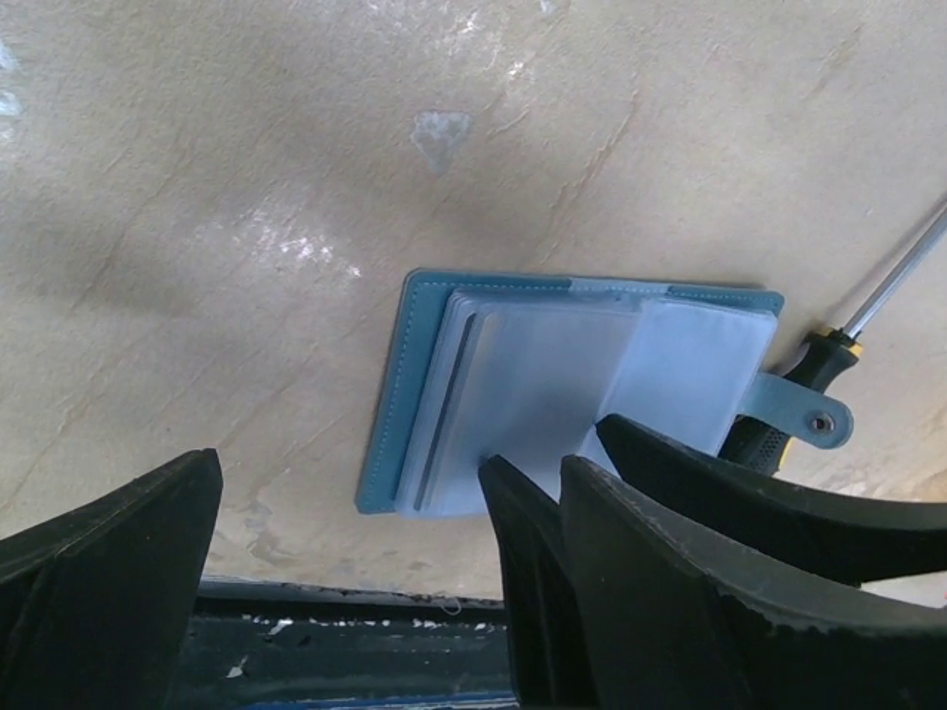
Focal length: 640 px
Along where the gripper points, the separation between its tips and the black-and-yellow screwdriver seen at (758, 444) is 7.8 centimeters.
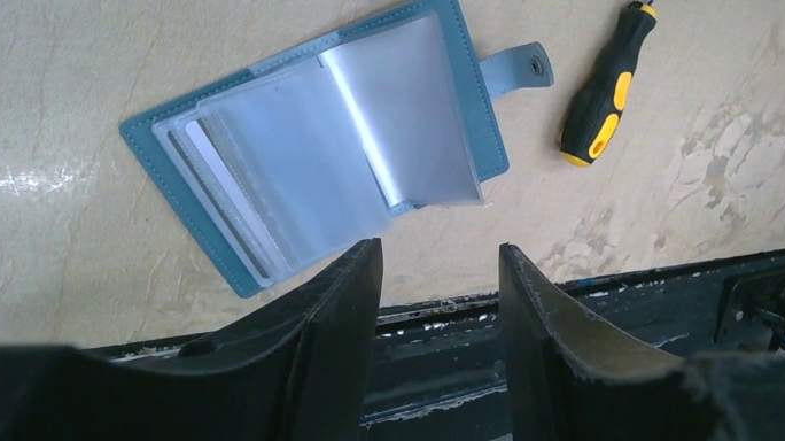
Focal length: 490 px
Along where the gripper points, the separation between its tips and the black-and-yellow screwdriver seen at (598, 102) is 14.0 centimeters.
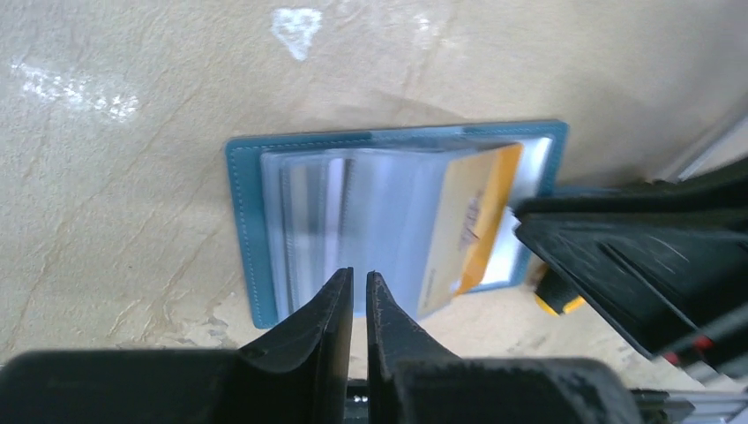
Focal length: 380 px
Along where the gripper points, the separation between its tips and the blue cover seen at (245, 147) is 3.7 centimeters.
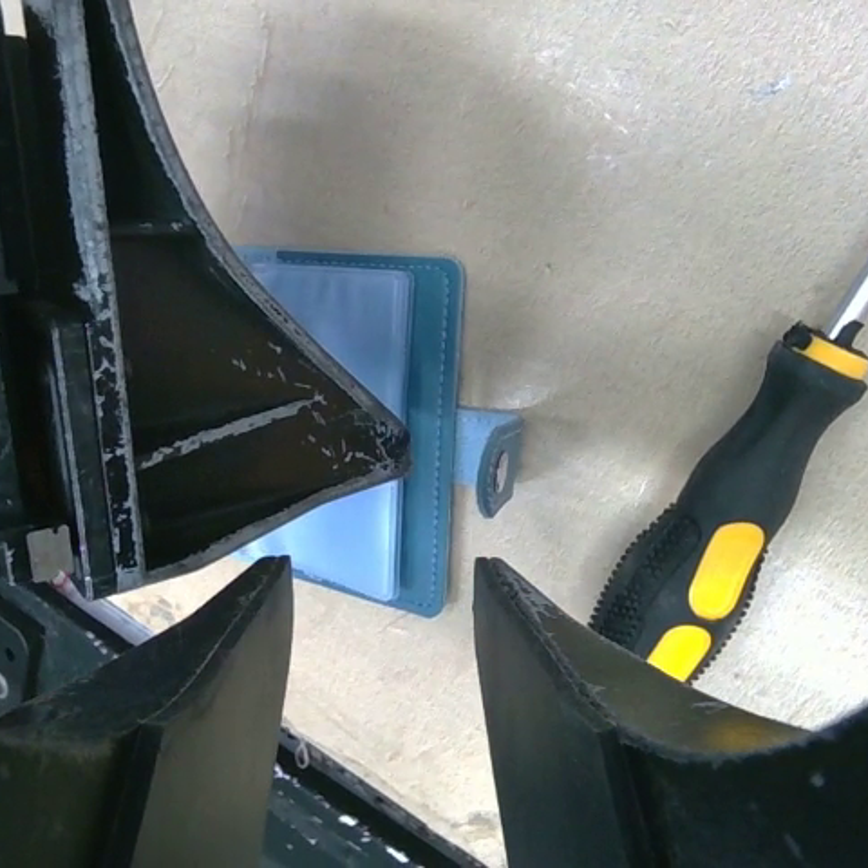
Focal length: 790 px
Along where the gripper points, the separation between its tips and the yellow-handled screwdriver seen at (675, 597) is 1.3 centimeters.
